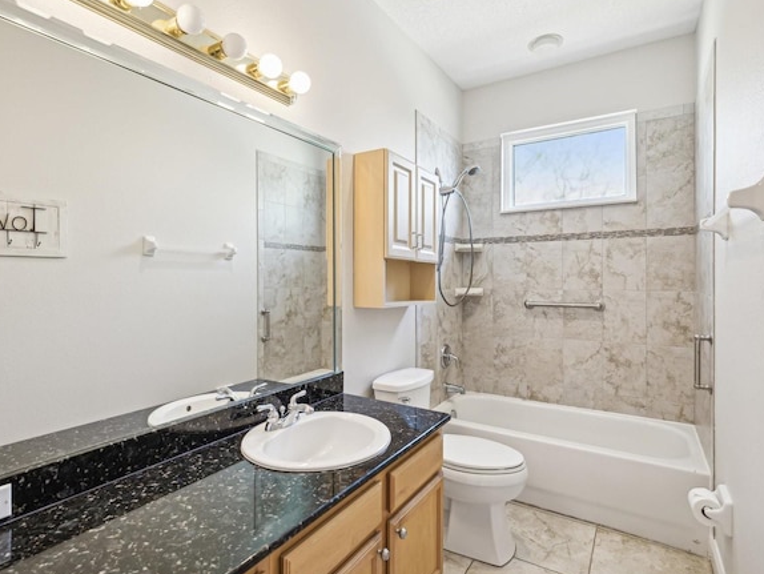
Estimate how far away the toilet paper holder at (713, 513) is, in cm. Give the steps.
Edge pixels: (724, 484), (724, 535)
Actual size: about 19.7 cm
Size in the image = 535 - 484 = 51 px
Focal length: about 410 px
Distance from the camera = focal length * actual size / size in the image = 410 * 19.7 / 51 = 158.4 cm
